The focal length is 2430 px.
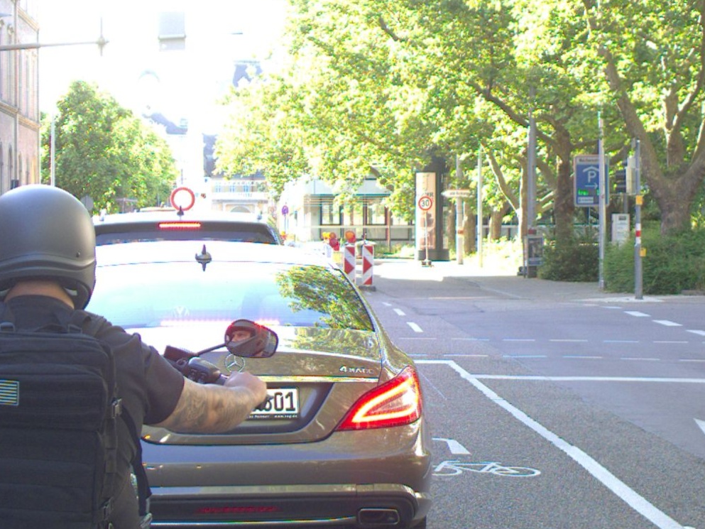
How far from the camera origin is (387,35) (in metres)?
77.4

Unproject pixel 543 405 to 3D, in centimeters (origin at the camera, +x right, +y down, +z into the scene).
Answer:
(165, 121, 2105)

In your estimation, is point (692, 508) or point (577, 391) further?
point (577, 391)

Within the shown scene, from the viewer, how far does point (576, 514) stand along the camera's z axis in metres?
13.0

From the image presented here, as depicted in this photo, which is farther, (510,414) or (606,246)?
(606,246)

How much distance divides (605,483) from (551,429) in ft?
12.9

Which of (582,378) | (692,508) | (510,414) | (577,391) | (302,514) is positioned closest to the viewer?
(302,514)

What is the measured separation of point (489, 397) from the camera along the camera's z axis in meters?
21.7

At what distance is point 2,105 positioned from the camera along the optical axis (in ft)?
255

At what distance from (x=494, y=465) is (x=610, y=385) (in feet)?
28.8

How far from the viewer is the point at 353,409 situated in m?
9.74

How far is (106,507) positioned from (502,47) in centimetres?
6544

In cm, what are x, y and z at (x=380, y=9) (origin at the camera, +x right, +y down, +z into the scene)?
(87, -789, 7589)

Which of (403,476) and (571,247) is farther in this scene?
(571,247)

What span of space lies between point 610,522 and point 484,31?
58.1 metres

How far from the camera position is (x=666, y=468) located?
15.6 meters

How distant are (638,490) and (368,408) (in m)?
4.80

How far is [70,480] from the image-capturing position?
4.87 m

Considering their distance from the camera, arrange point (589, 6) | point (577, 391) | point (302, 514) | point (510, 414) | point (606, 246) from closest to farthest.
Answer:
point (302, 514), point (510, 414), point (577, 391), point (589, 6), point (606, 246)

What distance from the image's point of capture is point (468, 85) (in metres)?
72.3

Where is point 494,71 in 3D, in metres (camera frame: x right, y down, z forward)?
(4.17, -5.65, 71.81)

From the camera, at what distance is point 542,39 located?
196 ft

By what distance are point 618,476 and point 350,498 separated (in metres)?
5.60
